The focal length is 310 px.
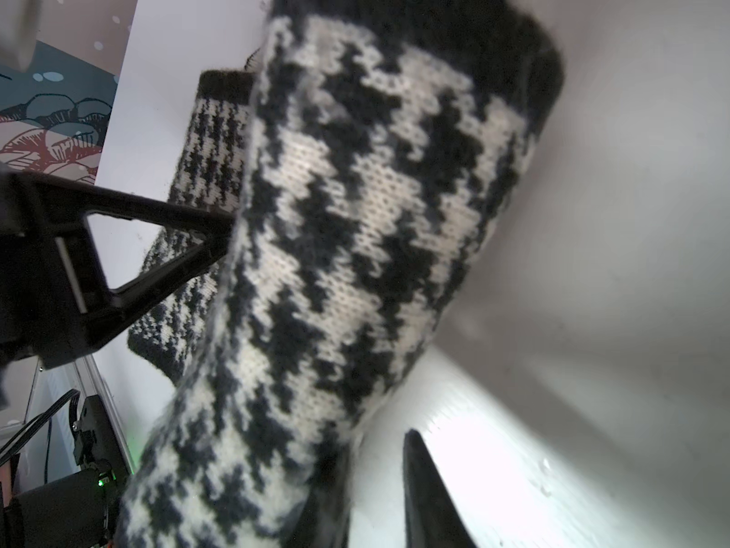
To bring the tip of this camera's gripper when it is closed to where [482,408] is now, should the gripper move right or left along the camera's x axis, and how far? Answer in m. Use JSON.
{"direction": "right", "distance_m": 0.043}

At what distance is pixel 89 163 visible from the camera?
16.08 inches

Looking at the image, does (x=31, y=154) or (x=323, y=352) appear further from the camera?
(x=31, y=154)

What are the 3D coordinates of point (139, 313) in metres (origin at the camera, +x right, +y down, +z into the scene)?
(-0.095, 0.016, 0.132)

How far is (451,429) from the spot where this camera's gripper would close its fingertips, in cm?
4.4

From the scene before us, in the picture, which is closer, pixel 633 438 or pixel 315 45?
pixel 315 45

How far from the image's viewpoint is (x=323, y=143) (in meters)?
0.063

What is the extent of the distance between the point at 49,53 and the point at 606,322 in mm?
539

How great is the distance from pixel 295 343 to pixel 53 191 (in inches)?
4.16

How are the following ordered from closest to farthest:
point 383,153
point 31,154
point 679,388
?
point 383,153, point 679,388, point 31,154

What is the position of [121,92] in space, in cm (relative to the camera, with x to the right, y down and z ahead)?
(-26.3, -18.3, 33.5)

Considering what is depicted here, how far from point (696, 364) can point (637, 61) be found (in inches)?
3.48

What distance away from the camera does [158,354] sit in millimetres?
208

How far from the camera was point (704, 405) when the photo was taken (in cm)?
8.6

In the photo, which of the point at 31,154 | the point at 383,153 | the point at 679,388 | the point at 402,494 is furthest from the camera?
the point at 31,154

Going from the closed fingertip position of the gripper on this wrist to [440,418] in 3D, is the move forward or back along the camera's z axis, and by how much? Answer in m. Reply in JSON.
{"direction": "forward", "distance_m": 0.031}

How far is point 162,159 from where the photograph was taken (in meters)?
0.272

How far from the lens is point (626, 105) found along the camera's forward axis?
97 mm

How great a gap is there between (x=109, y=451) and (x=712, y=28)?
466 mm

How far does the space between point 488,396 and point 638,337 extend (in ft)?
0.166

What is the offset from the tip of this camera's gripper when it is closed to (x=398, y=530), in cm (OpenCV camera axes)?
(1.2, 5.4, 3.9)

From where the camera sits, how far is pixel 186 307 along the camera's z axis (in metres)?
0.183

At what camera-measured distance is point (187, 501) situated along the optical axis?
0.087 metres

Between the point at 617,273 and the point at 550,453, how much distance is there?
2.41 inches

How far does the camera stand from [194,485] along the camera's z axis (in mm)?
85

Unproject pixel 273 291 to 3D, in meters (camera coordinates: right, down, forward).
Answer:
(-0.021, 0.004, 0.071)
